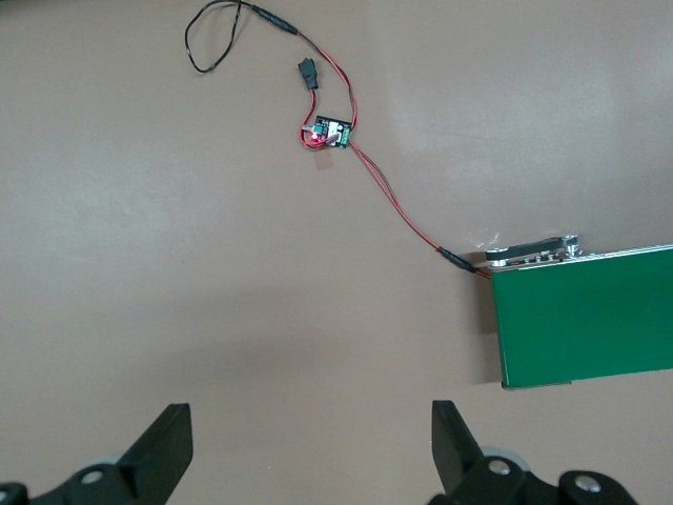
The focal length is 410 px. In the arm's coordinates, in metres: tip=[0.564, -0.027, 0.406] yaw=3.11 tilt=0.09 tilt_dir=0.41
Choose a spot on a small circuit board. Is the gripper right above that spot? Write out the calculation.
Small circuit board: pixel (332, 130)
Where the gripper would land: (357, 263)
Gap right in the picture: about -0.030 m
Gap up in the picture: about 0.181 m
Picture right, in the arm's axes = (cos(yaw), sin(yaw)) = (cos(3.11), sin(3.11)) = (-1.000, 0.032)
Picture up, in the arm's axes = (-sin(yaw), cos(yaw)) = (-0.032, -1.000)
Move = gap right * picture right + gap up * picture up = -0.030 * (-1.000, 0.032) + 0.181 * (-0.032, -1.000) = (0.024, -0.182) m
Target = tip + move = (0.564, -0.027) + (0.024, -0.182) = (0.588, -0.209) m
Distance to move = sqrt(0.024^2 + (-0.182)^2) = 0.184 m
Lined up (within 0.02 m)? 0.184 >= 0.02, so no
